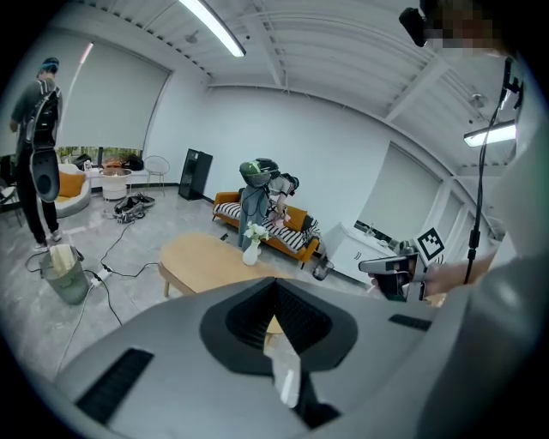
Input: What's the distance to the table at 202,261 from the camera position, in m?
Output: 0.75
